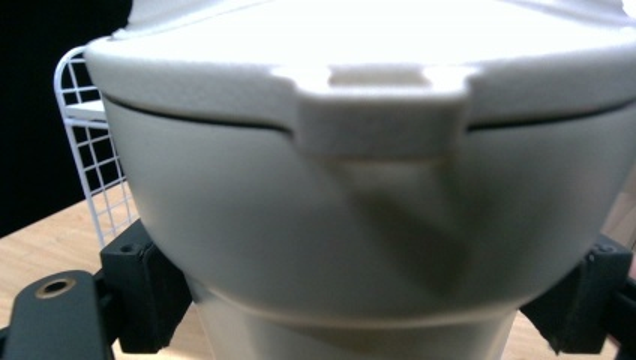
Operator: How far is the spot at pixel x=18, y=51 from me, looking through this camera? Report lengths in m.
Robot: 0.944 metres
Operator: I'm wondering how far the spot at pixel x=57, y=237 is from the spot at pixel x=18, y=51. Report lengths in m.
Robot: 0.832 metres
Operator: Of the two, the spot at pixel x=29, y=15 and the spot at pixel x=524, y=323, which one is farther back?
Robot: the spot at pixel x=29, y=15
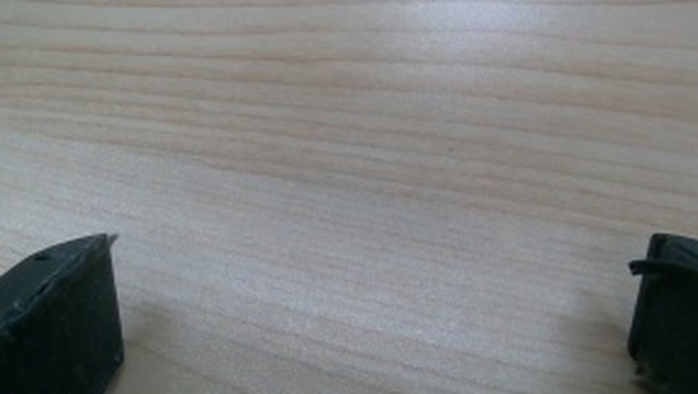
Operator: How far is the spot at pixel x=220, y=331 from me, looking through this camera? Report lengths in m.
Robot: 0.096 metres
Operator: I'm wondering how far the spot at pixel x=266, y=251 is from the spot at pixel x=120, y=161. Report lengths in m.
Robot: 0.039 metres
Operator: Of the two, the spot at pixel x=691, y=23 and the spot at pixel x=115, y=300, which one is farther back?
Robot: the spot at pixel x=691, y=23
